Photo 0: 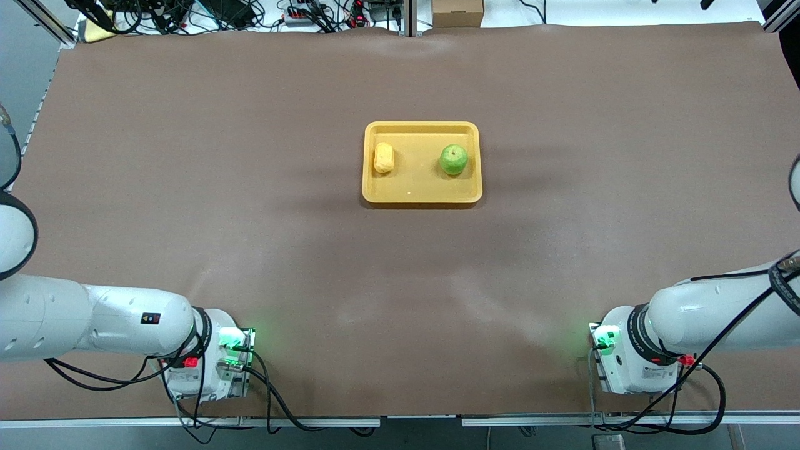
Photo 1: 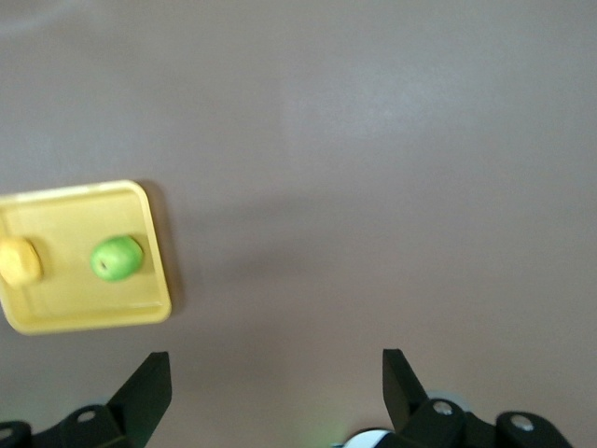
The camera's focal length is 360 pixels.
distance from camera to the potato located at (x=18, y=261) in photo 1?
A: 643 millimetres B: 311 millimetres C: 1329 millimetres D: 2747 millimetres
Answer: A
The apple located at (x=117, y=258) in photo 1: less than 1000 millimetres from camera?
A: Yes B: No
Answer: A
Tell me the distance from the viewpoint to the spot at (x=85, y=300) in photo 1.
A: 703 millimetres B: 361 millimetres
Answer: A
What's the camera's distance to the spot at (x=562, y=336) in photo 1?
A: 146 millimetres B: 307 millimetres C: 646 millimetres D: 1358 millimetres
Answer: C
